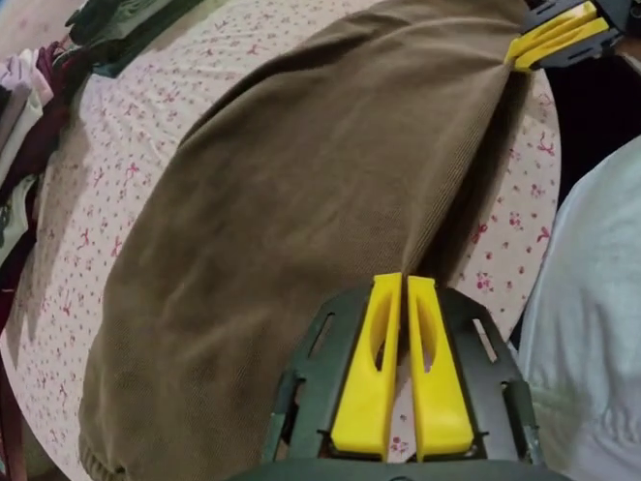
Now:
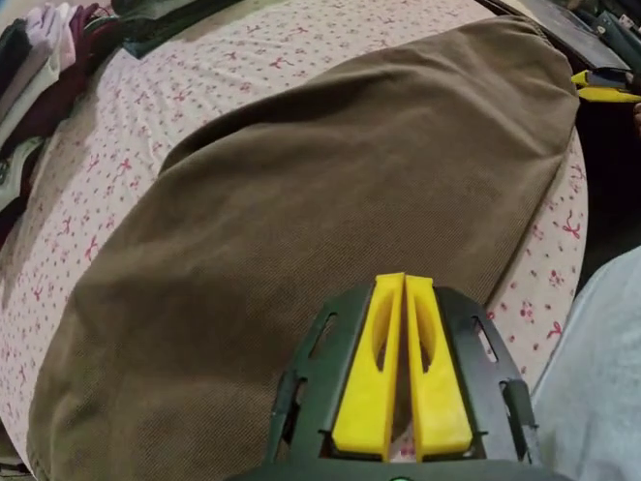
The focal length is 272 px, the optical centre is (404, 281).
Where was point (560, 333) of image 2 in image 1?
[548, 237]
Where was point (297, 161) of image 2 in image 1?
[293, 125]
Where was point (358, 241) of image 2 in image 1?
[357, 179]
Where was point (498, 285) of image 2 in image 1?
[485, 201]
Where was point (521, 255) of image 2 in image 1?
[502, 174]
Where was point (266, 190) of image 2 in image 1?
[271, 153]
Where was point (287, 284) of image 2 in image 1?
[303, 224]
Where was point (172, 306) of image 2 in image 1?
[205, 267]
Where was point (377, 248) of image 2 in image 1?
[374, 182]
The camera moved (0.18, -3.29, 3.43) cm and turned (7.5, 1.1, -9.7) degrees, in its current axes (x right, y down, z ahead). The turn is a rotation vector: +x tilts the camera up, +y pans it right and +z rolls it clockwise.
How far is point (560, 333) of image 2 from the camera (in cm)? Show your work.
In image 1: (548, 237)
Lens distortion: too large to triangulate
Depth by eye ≈ 22.3 cm
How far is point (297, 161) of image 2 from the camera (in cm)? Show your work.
In image 1: (293, 125)
Lens distortion: too large to triangulate
Depth by eye ≈ 19.5 cm
